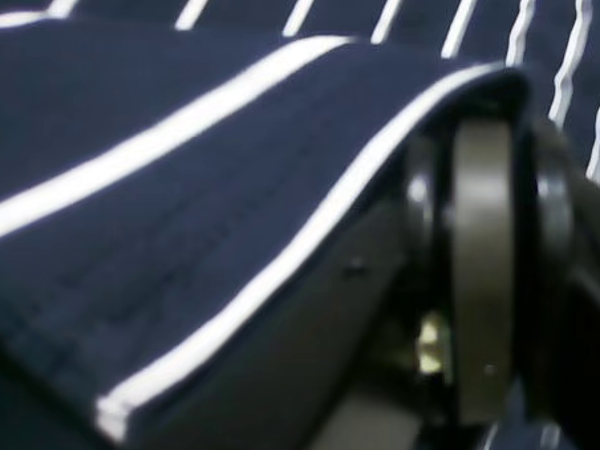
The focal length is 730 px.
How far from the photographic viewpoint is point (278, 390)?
0.070 metres

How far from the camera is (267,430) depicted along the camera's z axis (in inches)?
2.54

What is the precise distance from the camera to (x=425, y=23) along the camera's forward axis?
294mm

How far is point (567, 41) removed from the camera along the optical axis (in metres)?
0.326

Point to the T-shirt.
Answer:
(48, 151)
